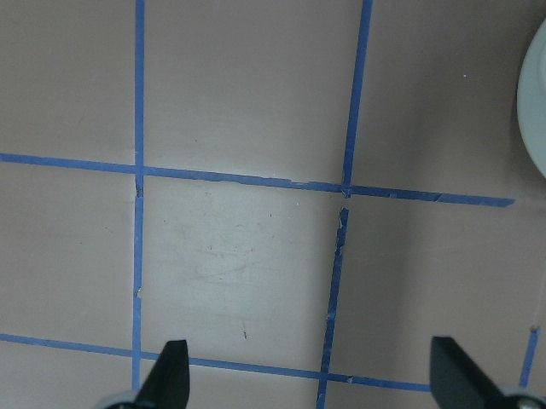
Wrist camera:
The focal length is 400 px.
[request] Please determine how far apart the spot at pixel (531, 330) and the spot at pixel (109, 190) are. Report lengths in mm. A rough figure will do. Number only.
[reply] 537
[request] What's the depth of the spot at pixel (531, 330) in this frame? Report lengths in mm. A rough figure will do. Number only.
[reply] 477
[request] Could you tell me how far apart the spot at pixel (485, 70) and the spot at pixel (150, 48) really are? Report lengths in mm. A rough figure will do. Number only.
[reply] 366
[request] Could you estimate how far the spot at pixel (485, 70) is from the camera? Report lengths in mm. A rough figure will do. Number only.
[reply] 422
